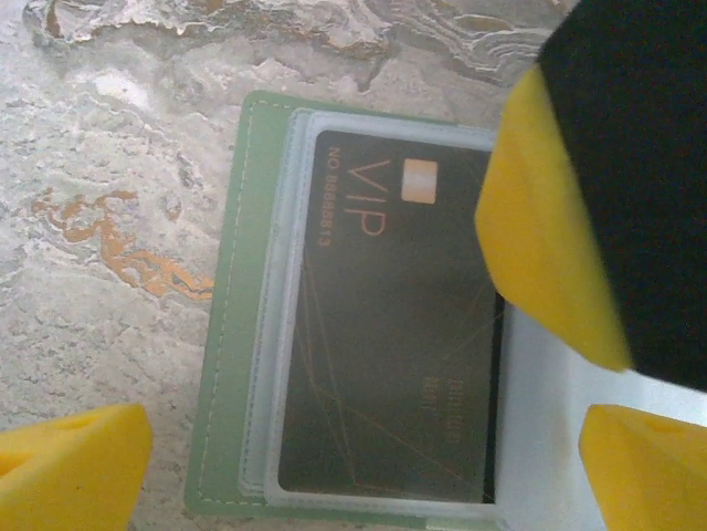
What is the direct line distance between the surface at x=517, y=42 and the surface at x=454, y=184?
2.2 inches
What depth does the camera see the surface at x=422, y=358 at?
4.1 inches
In the actual world, the surface at x=500, y=397 is how far from the surface at x=46, y=256?
4.8 inches
For the surface at x=500, y=397 and the surface at x=475, y=111, whose distance to the camera is larger?
the surface at x=475, y=111
